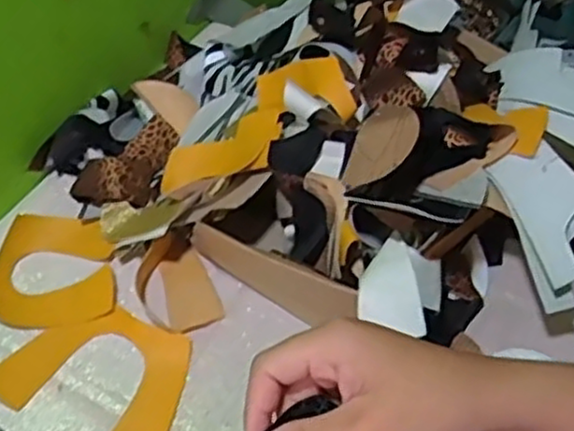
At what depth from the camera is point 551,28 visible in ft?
3.271

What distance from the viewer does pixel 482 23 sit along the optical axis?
1.038 meters

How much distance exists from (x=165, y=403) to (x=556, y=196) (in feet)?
1.241

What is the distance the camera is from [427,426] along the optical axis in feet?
1.069

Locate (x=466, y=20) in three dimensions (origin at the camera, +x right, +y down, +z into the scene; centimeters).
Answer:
(27.1, -29.4, 104.0)

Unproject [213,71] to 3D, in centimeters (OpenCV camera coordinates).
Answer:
(-8.0, -15.9, 78.3)

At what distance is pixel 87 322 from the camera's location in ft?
2.268

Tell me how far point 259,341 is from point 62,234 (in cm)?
23.7

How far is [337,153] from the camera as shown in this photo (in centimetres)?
66.0

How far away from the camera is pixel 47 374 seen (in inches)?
26.32

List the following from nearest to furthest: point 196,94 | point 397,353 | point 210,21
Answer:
point 397,353 < point 196,94 < point 210,21

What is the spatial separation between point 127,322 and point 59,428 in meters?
0.103

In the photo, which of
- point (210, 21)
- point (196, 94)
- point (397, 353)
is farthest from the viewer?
point (210, 21)

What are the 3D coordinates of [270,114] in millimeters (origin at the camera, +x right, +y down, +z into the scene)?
(-15, -97, 680)

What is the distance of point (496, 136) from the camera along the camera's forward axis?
24.08 inches

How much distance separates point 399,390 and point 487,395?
4.2 centimetres

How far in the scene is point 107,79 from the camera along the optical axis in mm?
834

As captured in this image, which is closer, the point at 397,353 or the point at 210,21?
the point at 397,353

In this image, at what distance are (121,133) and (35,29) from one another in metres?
0.136

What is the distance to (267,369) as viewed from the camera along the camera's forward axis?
33.8cm

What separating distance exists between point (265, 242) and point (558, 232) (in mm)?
295
